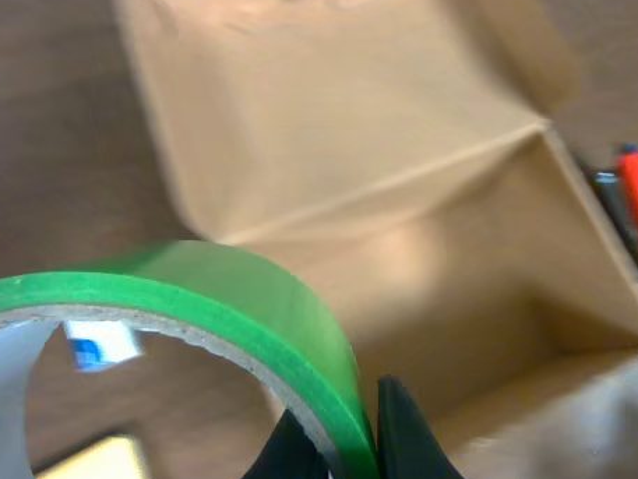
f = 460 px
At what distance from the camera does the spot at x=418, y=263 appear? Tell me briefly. That's 32.0 cm.
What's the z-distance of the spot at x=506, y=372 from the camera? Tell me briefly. It's about 30.1 cm away.
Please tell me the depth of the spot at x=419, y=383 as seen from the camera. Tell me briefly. 29.8 cm.
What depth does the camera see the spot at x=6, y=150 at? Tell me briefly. That's 34.9 cm.
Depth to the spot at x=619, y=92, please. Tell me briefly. I'd say 36.2 cm.
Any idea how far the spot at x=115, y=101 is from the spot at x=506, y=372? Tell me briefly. Straight line: 35.0 cm.
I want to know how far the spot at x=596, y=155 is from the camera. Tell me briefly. 34.7 cm, roughly.
